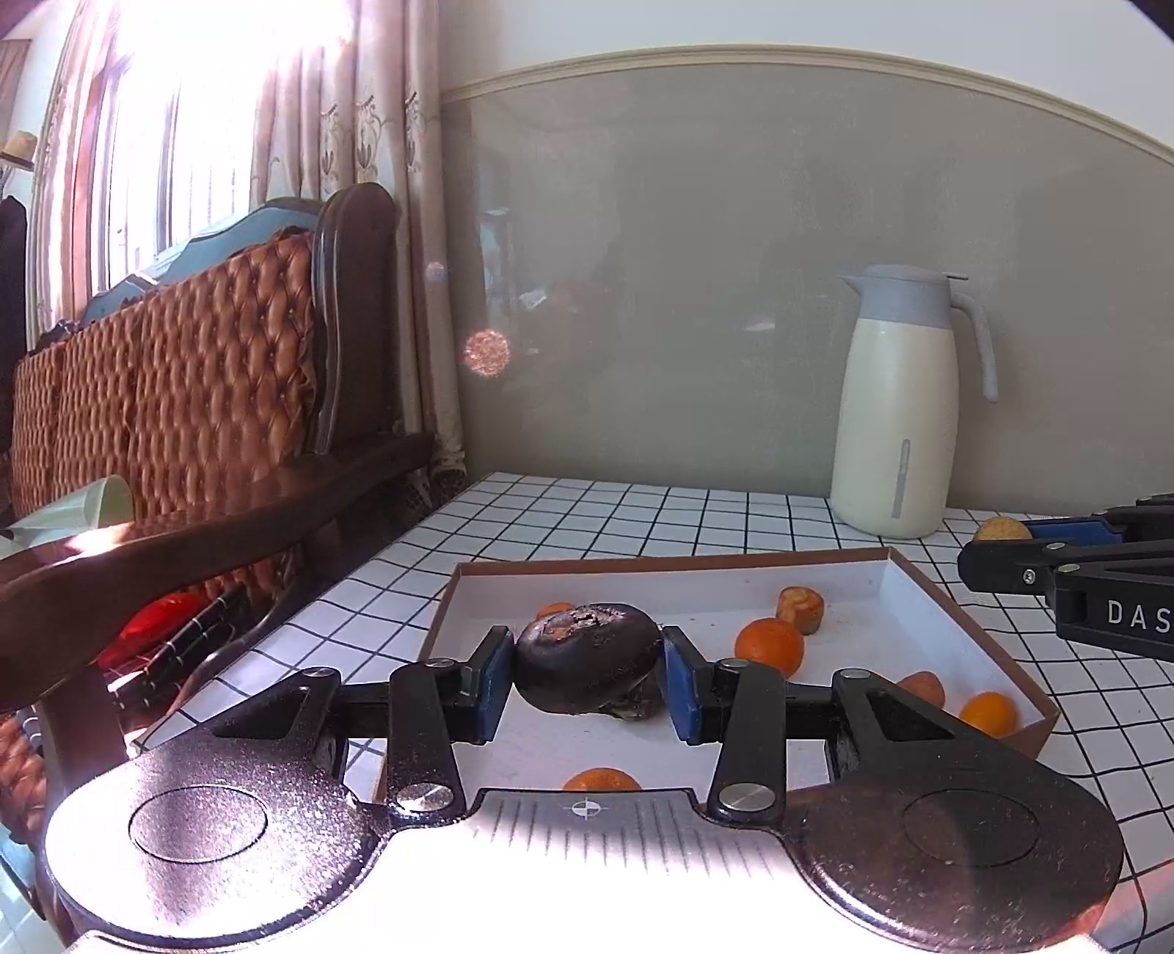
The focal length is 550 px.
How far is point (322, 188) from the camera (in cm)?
61.3
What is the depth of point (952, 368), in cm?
44.5
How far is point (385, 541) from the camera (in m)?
0.653
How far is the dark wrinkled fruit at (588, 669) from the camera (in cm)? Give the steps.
Physical size ≈ 2.8 cm
Endpoints: (580, 605), (594, 712)
Size in the image = √((594 − 580)² + (712 − 605)²) = 108 px
Distance = focal length × physical size / size in the image = 550 × 2.8 / 108 = 14.3 cm
